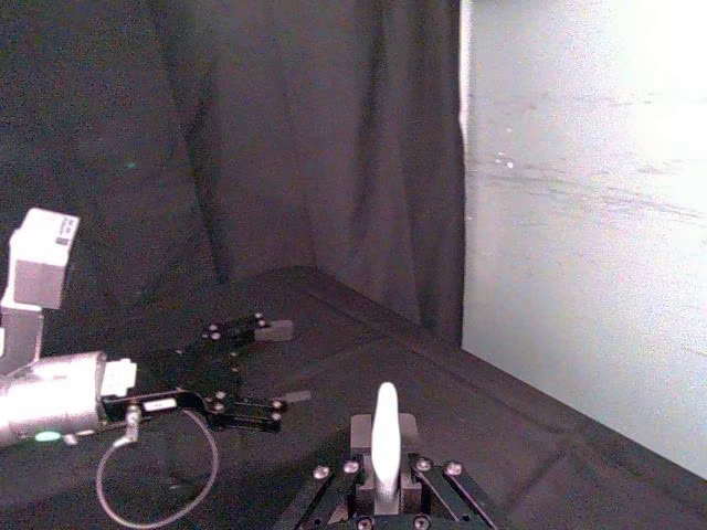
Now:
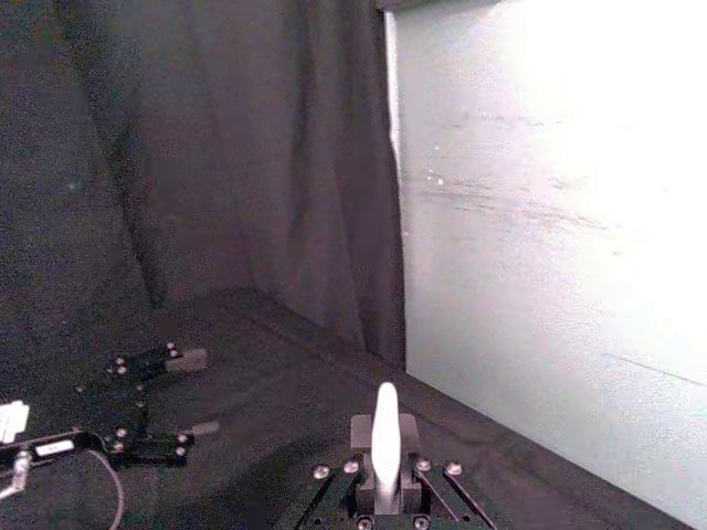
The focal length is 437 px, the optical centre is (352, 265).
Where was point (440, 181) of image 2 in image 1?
[509, 165]
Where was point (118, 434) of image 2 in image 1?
[218, 396]
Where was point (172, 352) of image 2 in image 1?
[260, 322]
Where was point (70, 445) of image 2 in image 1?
[173, 403]
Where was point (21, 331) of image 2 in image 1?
[102, 300]
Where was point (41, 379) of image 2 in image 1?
[123, 345]
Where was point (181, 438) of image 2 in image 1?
[276, 404]
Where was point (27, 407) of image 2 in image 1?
[134, 365]
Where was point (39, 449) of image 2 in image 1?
[146, 405]
